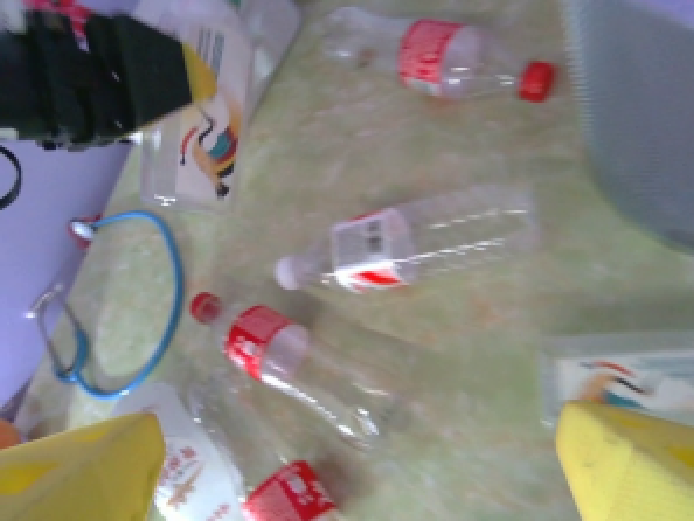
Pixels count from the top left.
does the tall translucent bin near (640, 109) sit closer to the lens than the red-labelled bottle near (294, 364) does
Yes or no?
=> yes
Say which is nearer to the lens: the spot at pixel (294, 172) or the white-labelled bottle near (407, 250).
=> the white-labelled bottle near (407, 250)
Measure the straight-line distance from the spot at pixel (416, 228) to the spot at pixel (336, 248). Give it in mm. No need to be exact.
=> 83 millimetres
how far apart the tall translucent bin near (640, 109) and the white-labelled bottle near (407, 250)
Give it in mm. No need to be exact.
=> 194 millimetres
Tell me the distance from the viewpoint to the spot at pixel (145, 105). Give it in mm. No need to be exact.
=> 232 millimetres
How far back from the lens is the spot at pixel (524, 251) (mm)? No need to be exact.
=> 336 millimetres
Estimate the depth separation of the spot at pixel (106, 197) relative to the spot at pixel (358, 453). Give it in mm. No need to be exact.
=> 354 millimetres
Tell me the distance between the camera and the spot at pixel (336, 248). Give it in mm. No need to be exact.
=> 349 millimetres
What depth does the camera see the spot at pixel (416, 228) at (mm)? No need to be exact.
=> 385 millimetres
